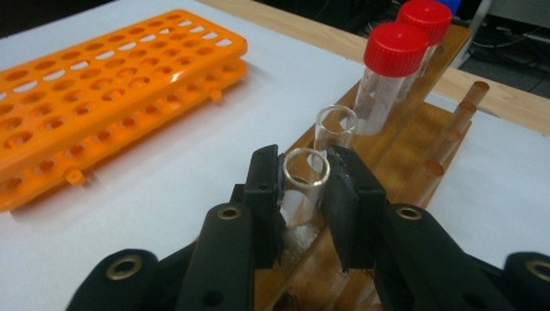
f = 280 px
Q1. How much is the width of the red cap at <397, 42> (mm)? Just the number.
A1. 20

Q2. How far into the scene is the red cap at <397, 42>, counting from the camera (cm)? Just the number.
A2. 9.9

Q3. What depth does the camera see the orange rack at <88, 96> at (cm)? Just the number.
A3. 22.0

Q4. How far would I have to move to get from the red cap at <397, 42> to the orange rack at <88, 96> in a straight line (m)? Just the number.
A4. 0.224

